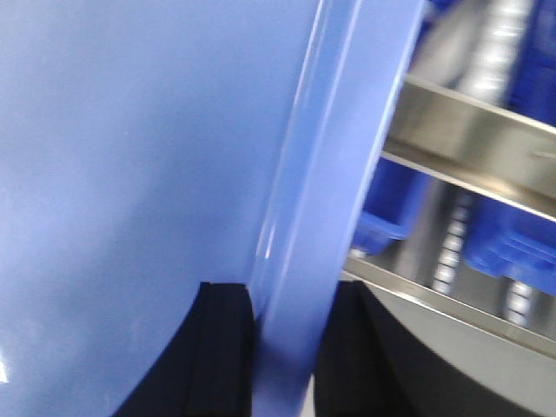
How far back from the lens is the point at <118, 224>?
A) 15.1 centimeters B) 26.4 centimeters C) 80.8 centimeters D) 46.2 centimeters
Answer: A) 15.1 centimeters
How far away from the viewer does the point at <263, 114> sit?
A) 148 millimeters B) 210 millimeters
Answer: A) 148 millimeters
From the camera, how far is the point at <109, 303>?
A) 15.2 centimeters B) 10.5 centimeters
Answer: A) 15.2 centimeters
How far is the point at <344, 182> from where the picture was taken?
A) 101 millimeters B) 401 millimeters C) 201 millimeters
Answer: A) 101 millimeters
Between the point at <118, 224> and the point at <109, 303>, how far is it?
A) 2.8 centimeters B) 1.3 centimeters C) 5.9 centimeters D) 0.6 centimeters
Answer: A) 2.8 centimeters
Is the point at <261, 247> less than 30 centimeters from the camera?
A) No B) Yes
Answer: B) Yes
